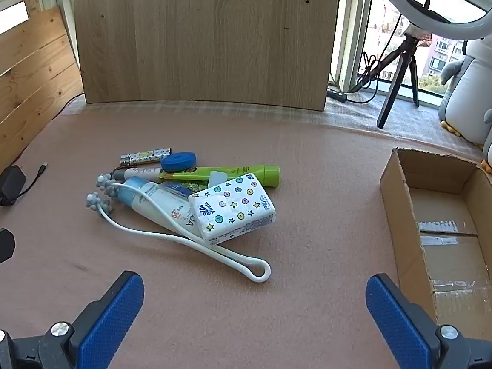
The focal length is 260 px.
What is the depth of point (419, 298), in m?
0.19
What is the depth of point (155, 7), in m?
0.38
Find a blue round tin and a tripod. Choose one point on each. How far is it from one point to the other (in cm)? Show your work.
Blue round tin: at (178, 161), depth ≈ 33.6 cm
Tripod: at (403, 68), depth ≈ 39.4 cm
Difference across the image ≈ 43.0 cm
Depth difference = 39.4 − 33.6 = 5.8 cm
Straight-line distance = √(difference across the image² + depth difference²) = √(43.0² + 5.8²) = 43.4 cm
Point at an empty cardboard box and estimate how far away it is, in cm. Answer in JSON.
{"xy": [460, 239], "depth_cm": 27.7}
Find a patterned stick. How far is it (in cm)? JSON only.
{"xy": [146, 157], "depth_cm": 36.6}
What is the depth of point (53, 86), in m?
0.47
